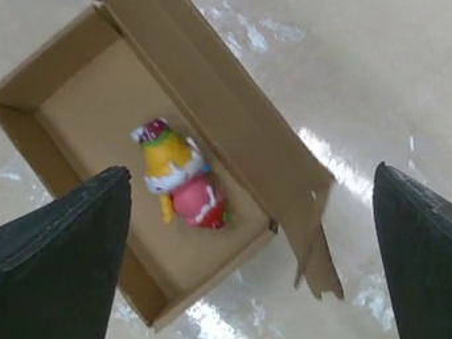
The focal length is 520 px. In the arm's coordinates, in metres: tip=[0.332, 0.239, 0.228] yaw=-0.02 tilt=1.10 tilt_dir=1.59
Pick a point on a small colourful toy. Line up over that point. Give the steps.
Small colourful toy: at (177, 178)
Going straight down, the gripper lands at: (273, 206)
Gap right in the picture ≈ -0.058 m
Gap up in the picture ≈ 0.017 m
Picture right, in the arm's axes = (cos(yaw), sin(yaw)) = (cos(-0.02), sin(-0.02)) = (1.000, -0.020)
Picture up, in the arm's axes = (-sin(yaw), cos(yaw)) = (0.020, 1.000)
Move = gap right × picture right + gap up × picture up = -0.058 × (1.000, -0.020) + 0.017 × (0.020, 1.000) = (-0.058, 0.018) m
Target = tip + move = (0.332, 0.239) + (-0.058, 0.018) = (0.274, 0.257) m
Length of the move = √((-0.058)² + 0.018²) = 0.061 m
Already lined up (within 0.02 m)? 0.061 ≥ 0.02, so no
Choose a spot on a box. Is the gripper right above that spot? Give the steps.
Box: at (194, 89)
Going straight down, the gripper lands at: (273, 206)
Gap right in the picture ≈ -0.038 m
Gap up in the picture ≈ 0.057 m
Picture right, in the arm's axes = (cos(yaw), sin(yaw)) = (cos(-0.02), sin(-0.02)) = (1.000, -0.020)
Picture up, in the arm's axes = (-sin(yaw), cos(yaw)) = (0.020, 1.000)
Move = gap right × picture right + gap up × picture up = -0.038 × (1.000, -0.020) + 0.057 × (0.020, 1.000) = (-0.037, 0.058) m
Target = tip + move = (0.332, 0.239) + (-0.037, 0.058) = (0.295, 0.297) m
Length of the move = √((-0.037)² + 0.058²) = 0.069 m
Lined up (within 0.02 m)? 0.069 ≥ 0.02, so no
